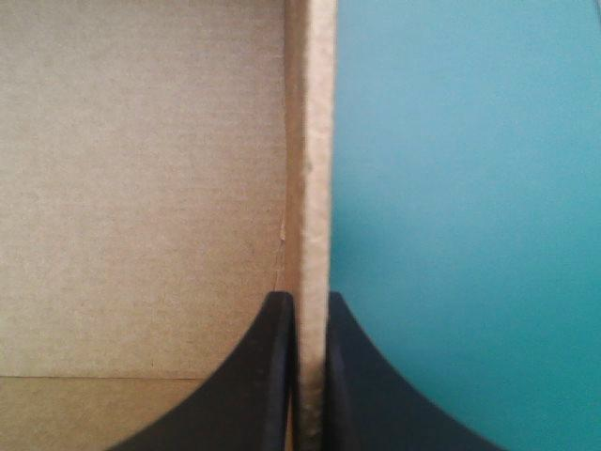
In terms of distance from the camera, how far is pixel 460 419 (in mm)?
209

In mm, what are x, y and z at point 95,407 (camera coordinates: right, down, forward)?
(-77, 77, 178)

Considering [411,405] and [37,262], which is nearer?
[411,405]

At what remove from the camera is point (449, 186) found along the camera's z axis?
19.8 cm

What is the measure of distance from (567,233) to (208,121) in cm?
15.9

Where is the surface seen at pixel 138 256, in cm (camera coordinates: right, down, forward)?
(-6.4, 2.1, 18.5)

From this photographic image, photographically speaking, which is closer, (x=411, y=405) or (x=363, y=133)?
(x=411, y=405)

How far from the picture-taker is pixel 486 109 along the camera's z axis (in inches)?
7.71

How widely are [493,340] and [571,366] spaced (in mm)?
38

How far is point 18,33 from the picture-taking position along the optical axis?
0.173 metres

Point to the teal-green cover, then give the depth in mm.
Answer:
[469,188], 199 mm

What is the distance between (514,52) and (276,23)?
0.327 feet

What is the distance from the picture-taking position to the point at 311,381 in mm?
92

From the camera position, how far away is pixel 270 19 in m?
0.171

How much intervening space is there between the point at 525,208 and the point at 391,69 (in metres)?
0.083

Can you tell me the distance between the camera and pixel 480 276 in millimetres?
203

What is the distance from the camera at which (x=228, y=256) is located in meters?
0.187
